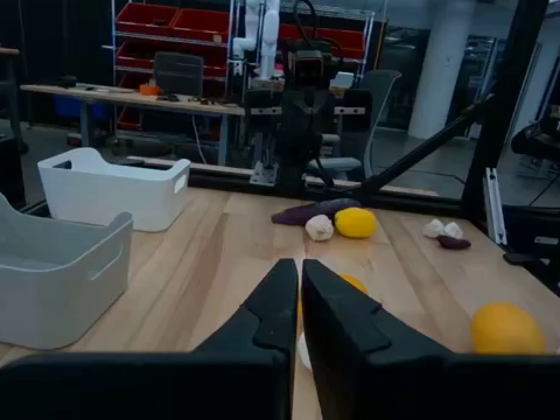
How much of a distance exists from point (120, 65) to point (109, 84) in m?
0.26

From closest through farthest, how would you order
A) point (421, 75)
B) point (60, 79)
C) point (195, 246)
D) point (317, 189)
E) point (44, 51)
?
point (195, 246)
point (317, 189)
point (60, 79)
point (44, 51)
point (421, 75)

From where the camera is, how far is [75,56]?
3.49 meters

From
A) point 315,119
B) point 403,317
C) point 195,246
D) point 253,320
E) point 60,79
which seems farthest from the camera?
point 60,79

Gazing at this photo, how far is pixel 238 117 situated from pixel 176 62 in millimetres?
765

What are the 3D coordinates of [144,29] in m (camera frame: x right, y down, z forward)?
(-1.245, -1.646, 3.416)

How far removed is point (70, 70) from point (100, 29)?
18.87 inches

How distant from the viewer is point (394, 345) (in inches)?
2.39

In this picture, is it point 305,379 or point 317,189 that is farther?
point 317,189

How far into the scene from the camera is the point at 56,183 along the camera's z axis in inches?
20.24

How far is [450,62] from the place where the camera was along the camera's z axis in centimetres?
468.4

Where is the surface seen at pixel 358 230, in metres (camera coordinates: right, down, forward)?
(0.121, 0.032, 0.590)

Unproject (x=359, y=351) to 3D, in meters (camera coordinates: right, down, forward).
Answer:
(0.013, 0.023, 0.061)

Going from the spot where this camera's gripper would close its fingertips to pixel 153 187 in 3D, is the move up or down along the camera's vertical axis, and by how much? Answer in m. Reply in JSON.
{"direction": "up", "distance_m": 0.051}

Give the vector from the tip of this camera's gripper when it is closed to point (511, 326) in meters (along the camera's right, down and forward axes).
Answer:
(0.196, 0.082, 0.224)

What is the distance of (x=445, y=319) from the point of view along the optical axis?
0.42 metres

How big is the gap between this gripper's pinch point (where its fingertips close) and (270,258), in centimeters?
40.1

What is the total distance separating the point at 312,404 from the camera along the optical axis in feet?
0.95

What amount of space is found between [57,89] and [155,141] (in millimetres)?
921

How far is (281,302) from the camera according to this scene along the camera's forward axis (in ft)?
0.25

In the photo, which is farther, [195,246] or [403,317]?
[195,246]

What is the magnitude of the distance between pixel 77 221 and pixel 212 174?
0.31 metres

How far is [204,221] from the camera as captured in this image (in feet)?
1.96

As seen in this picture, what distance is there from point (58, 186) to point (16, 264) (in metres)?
0.14

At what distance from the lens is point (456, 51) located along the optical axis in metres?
4.65

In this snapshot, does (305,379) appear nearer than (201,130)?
Yes

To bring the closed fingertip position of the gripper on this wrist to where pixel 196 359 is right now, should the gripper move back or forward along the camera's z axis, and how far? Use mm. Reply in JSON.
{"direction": "back", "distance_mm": 74}
